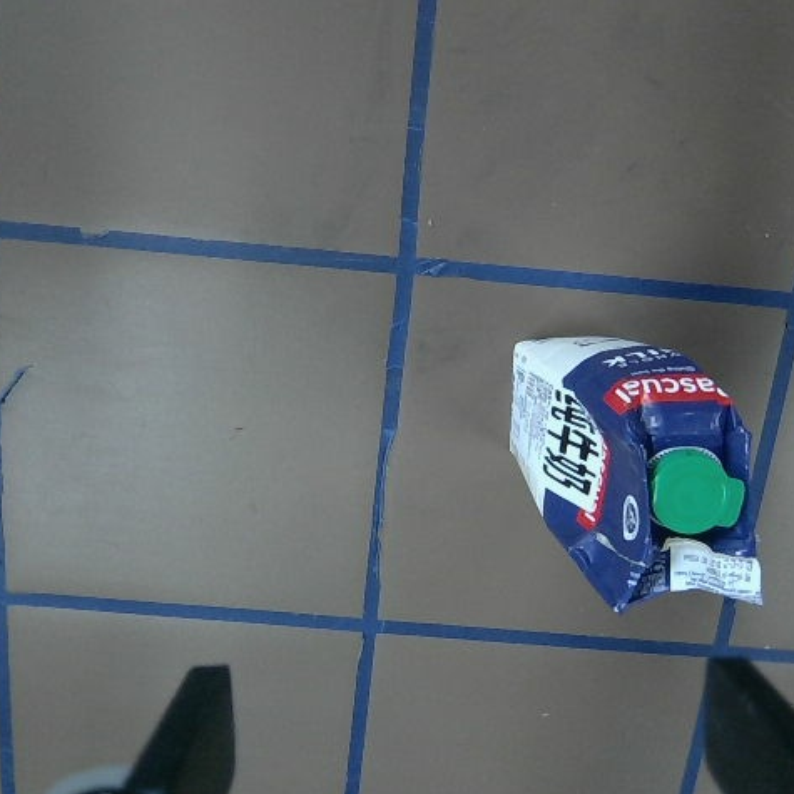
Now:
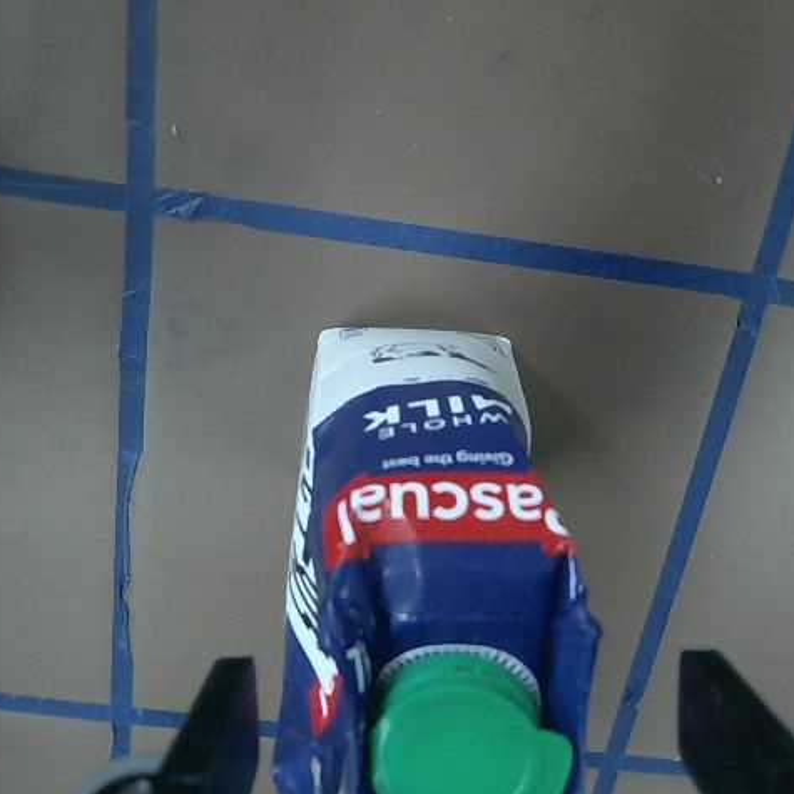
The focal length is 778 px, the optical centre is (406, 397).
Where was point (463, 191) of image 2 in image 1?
[606, 250]
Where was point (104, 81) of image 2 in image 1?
[389, 195]
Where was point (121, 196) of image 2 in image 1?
[394, 264]
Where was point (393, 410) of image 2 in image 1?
[619, 357]
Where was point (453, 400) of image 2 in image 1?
[650, 350]
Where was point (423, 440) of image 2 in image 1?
[645, 365]
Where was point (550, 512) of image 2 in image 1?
[718, 388]
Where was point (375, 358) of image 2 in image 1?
[579, 345]
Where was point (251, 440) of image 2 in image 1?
[468, 419]
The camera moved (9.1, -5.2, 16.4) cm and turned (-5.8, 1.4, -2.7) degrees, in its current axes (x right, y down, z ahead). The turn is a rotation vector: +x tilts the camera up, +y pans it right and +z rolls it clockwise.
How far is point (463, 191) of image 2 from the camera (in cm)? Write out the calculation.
Same point in image 1: (606, 250)
Lens distortion: small
With the camera's turn undone = (606, 250) rotated by (5.8, -1.4, 2.7) degrees = (599, 177)
Shift in x = 599 - 463 = 136 px
Pixels from centre = 599 - 406 = 193 px
Depth = (focal length * move right - pixels from centre * move ahead) / shift = (778 * 9.1 - 193 * 16.4) / 136 = (7079.8 - 3165.2) / 136 = 3914.6 / 136 = 28.8 cm
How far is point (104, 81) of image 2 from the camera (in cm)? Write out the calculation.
Same point in image 1: (389, 195)
Lens distortion: small
With the camera's turn undone = (389, 195) rotated by (5.8, -1.4, 2.7) degrees = (381, 107)
Shift in x = 381 - 104 = 277 px
Pixels from centre = 381 - 406 = -25 px
Depth = (focal length * move right - pixels from centre * move ahead) / shift = (778 * 9.1 - (-25) * 16.4) / 277 = (7079.8 - (-410)) / 277 = 7489.8 / 277 = 27.0 cm
